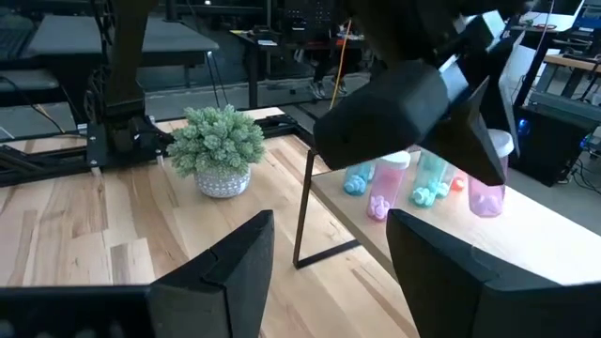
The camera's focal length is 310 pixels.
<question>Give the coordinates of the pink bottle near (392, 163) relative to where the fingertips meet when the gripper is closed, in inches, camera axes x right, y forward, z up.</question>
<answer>(2.2, 4.9, 0.9)</answer>
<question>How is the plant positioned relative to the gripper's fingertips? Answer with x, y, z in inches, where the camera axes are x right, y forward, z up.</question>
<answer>(-5.6, 13.0, 2.0)</answer>
